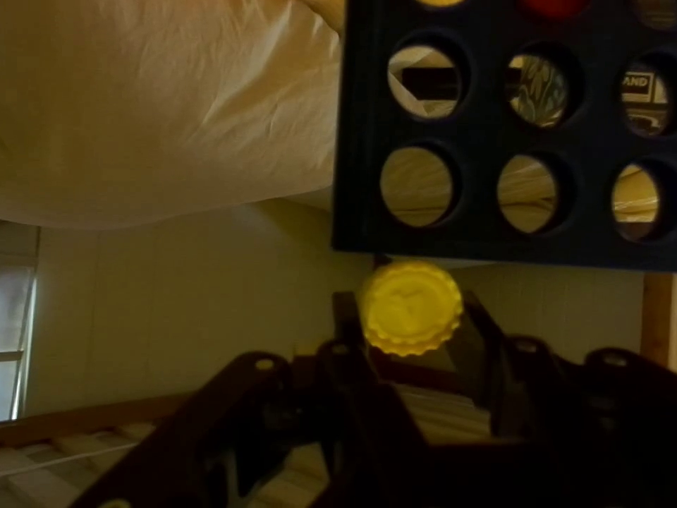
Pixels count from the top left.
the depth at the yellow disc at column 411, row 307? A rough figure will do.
15 centimeters

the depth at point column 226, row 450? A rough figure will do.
10 centimeters

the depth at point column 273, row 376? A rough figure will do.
11 centimeters

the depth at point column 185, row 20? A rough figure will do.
37 centimeters

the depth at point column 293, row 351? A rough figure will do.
174 centimeters

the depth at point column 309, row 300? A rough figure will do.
181 centimeters

